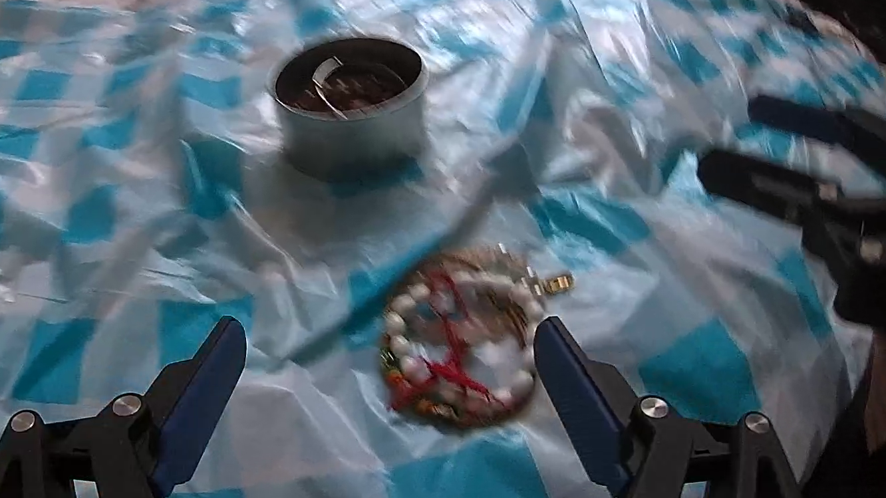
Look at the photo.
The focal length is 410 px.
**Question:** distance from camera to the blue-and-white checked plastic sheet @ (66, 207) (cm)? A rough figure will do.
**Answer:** 24cm

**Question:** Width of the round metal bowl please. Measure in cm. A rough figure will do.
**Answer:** 8cm

